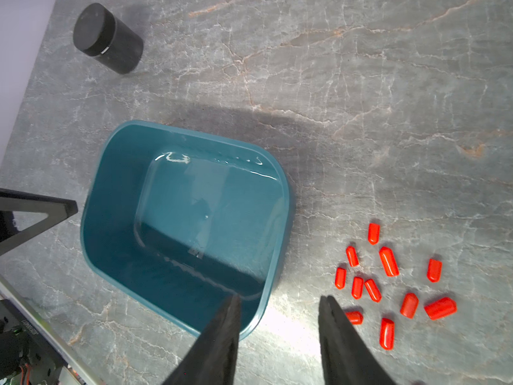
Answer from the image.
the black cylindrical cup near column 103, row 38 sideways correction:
left: 9.4 inches
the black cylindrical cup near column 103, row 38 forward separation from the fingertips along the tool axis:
11.2 inches
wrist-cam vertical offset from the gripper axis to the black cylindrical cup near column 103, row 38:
up: 5.0 inches
